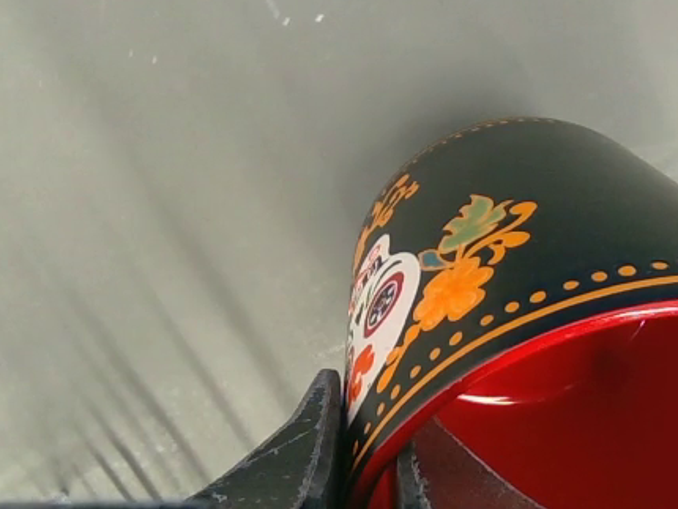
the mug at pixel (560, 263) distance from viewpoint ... 0.09 m
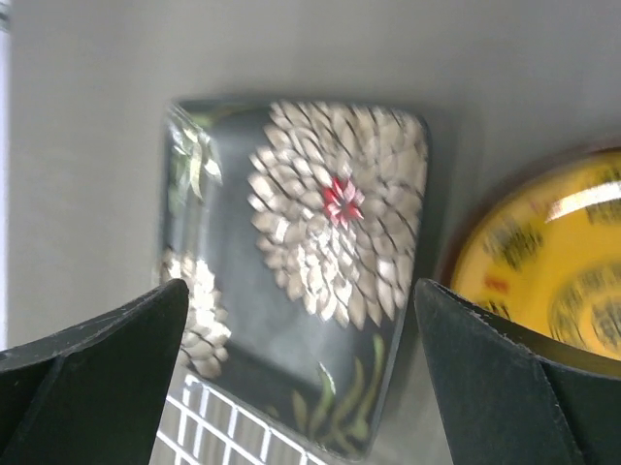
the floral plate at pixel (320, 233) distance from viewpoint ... 0.23 m
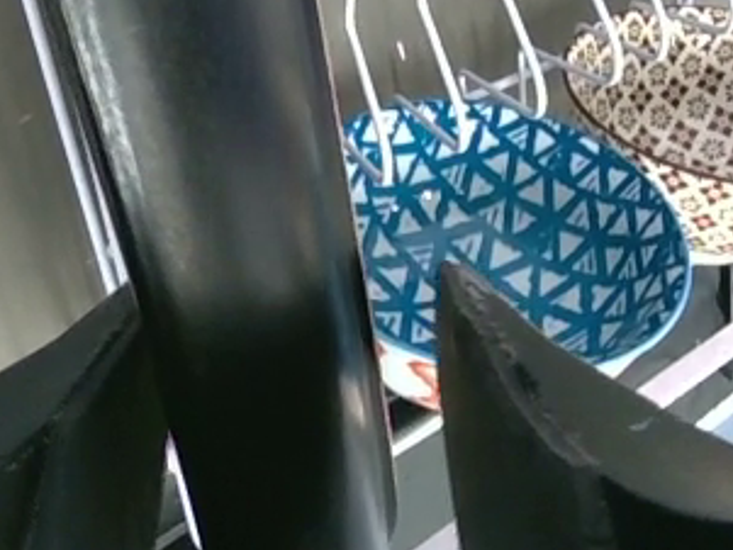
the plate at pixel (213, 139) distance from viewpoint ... 0.08 m
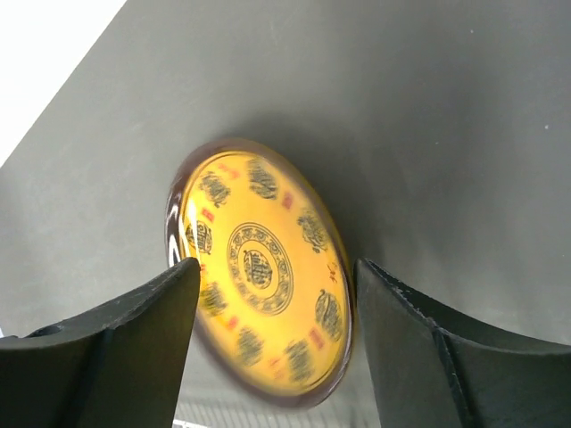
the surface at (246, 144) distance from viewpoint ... 0.18 m
